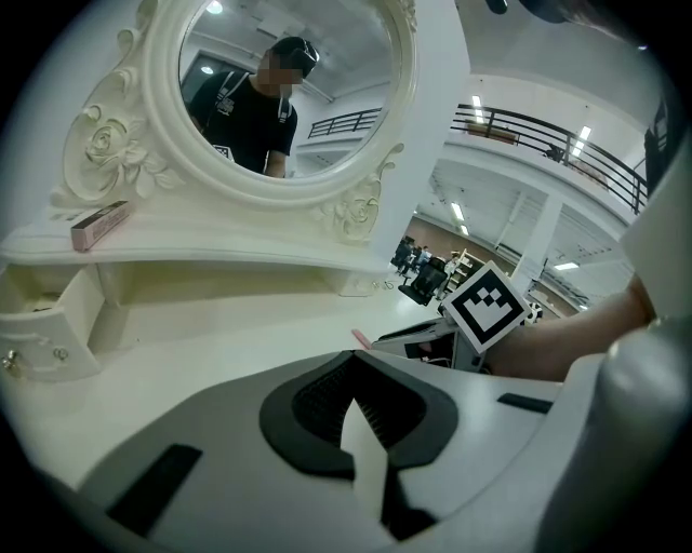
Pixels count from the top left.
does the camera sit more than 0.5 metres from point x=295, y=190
No.
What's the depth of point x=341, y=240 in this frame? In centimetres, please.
I'd estimate 43.2 centimetres.
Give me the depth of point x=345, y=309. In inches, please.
The camera is 13.2 inches from point x=345, y=309.
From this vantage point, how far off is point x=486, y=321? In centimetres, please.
That's 12.3 centimetres.
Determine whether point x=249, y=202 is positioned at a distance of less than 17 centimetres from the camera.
No.
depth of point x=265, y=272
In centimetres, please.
Roughly 32.5 centimetres from the viewpoint.
